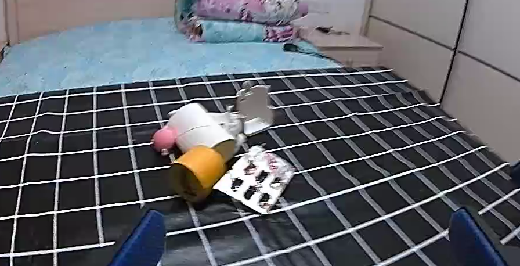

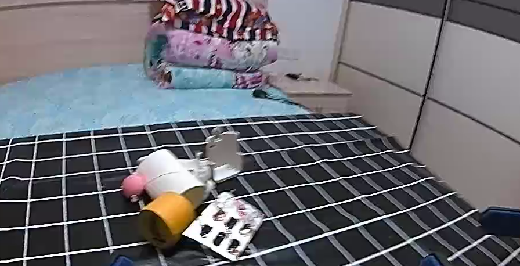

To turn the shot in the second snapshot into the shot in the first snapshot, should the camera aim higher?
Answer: no
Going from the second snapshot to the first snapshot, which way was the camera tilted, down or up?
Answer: down
